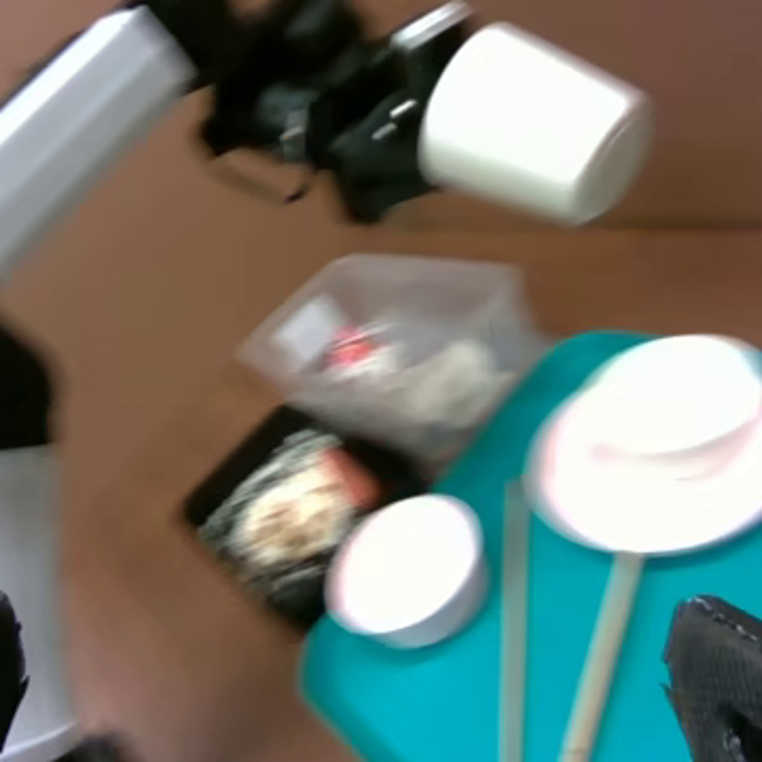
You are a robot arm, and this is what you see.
> Must the round white plate at <617, 506> go left or right to be in the horizontal centre of the picture?
left
> Please indicate whether the teal tray at <405, 701> is to the left or right of the robot's gripper in the image.
right
> Answer down or up: on screen, which way is the teal tray at <405, 701> from the round white plate at <617, 506>?
down
> Would the gripper's fingertips be short of the teal tray at <405, 701> after a 10 centimetres push forward? Answer yes or no.
yes
